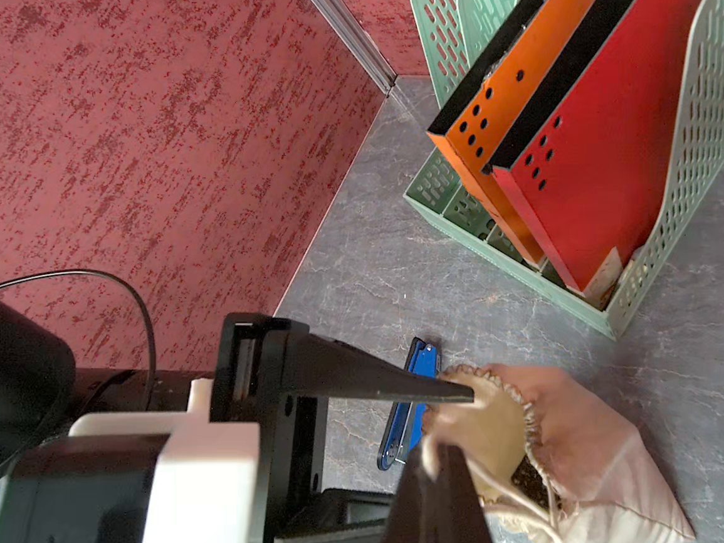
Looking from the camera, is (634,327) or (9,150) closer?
(634,327)

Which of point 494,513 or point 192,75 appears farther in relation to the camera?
point 192,75

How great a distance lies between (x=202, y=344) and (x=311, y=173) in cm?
35.4

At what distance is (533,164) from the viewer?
0.257m

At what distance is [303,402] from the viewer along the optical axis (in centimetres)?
20.6

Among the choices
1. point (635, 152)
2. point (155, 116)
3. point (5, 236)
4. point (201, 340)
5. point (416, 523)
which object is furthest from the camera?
point (201, 340)

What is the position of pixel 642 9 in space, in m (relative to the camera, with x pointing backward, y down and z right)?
(-0.239, -0.161, 0.185)

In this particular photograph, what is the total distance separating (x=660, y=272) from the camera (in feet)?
1.457

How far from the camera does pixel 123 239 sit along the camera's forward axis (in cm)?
68.6

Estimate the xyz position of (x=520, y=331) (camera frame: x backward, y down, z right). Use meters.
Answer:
(-0.526, 0.071, 0.206)

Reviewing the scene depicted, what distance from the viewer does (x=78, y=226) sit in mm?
645

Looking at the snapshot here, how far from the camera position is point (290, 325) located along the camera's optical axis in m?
0.201

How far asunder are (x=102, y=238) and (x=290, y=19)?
44.7cm

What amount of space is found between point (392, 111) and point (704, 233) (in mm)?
589

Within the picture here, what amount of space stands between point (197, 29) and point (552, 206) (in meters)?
0.612

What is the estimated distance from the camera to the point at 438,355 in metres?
0.574

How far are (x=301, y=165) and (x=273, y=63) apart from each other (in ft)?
0.581

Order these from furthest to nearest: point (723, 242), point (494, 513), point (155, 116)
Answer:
point (155, 116)
point (723, 242)
point (494, 513)

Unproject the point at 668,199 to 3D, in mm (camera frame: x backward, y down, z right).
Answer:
(-366, -65, 300)

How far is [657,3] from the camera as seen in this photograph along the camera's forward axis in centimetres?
24.5

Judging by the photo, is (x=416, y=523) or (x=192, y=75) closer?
(x=416, y=523)

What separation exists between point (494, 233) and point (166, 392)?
0.403 m

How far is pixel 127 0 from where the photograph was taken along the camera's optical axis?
599 millimetres
